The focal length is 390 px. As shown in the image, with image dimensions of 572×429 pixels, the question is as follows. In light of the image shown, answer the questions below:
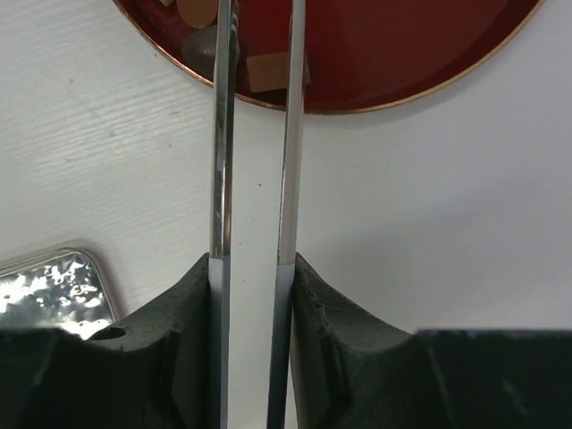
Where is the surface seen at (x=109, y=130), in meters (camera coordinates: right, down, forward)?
(-0.116, -0.055, 0.245)

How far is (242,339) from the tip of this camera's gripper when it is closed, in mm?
137

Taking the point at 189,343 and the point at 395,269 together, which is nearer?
the point at 189,343

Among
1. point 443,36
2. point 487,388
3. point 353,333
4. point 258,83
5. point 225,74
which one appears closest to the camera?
point 487,388

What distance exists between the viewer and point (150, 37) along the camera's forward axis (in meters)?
0.218

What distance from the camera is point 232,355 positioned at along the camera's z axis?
0.266 m

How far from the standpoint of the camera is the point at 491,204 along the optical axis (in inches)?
10.67

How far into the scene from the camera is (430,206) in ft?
0.879

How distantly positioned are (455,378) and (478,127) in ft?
0.878

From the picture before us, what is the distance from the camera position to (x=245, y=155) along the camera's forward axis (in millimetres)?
254

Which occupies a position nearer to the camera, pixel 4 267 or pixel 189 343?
pixel 189 343

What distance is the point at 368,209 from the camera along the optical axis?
10.41 inches

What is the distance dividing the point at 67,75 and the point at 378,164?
0.695 ft

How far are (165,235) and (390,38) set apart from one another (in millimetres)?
193

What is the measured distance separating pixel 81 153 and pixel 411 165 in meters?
0.219

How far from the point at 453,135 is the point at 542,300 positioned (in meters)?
0.132

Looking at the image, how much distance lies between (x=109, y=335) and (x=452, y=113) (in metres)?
0.256

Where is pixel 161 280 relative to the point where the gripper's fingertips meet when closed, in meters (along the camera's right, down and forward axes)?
(-0.072, 0.027, 0.108)

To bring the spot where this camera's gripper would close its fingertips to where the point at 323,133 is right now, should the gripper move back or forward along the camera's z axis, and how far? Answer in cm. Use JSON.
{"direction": "forward", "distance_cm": 10.8}

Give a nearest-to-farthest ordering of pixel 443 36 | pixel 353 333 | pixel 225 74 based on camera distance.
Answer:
pixel 353 333 < pixel 225 74 < pixel 443 36

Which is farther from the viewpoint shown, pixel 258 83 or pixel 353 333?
pixel 258 83

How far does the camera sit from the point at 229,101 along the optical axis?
112 millimetres

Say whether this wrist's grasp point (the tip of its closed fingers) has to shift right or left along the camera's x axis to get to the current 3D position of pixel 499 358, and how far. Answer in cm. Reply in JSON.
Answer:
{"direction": "right", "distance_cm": 3.2}

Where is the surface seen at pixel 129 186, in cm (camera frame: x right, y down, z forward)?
(-10.5, -1.9, 24.9)

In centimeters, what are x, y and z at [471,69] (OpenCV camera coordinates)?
(10.8, -8.5, 23.5)

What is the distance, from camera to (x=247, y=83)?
0.766ft

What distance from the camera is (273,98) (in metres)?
0.234
